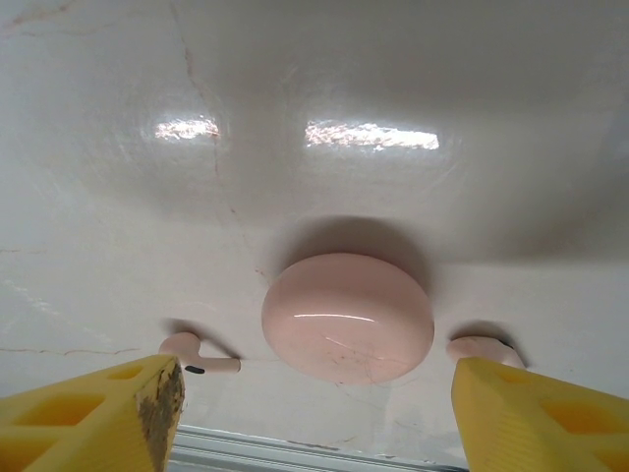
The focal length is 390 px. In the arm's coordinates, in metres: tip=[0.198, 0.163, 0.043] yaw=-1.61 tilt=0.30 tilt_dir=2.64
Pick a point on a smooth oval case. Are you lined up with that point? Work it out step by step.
Smooth oval case: pixel (346, 317)
Spot straight below the gripper: (324, 334)
Error right in the image ≈ 0.006 m
Error up in the image ≈ 0.008 m
Image right, in the arm's axes = (cos(yaw), sin(yaw)) = (cos(-1.61), sin(-1.61)) = (-0.039, -0.999)
Image up, in the arm's axes = (-sin(yaw), cos(yaw)) = (0.999, -0.039)
Move = error right × image right + error up × image up = 0.006 × (-0.039, -0.999) + 0.008 × (0.999, -0.039) = (0.008, -0.006) m
Target = tip + move = (0.198, 0.163) + (0.008, -0.006) = (0.206, 0.157) m
Distance to move = √(0.008² + (-0.006)²) = 0.010 m
Lined up (within 0.02 m)? 0.010 < 0.02, so yes
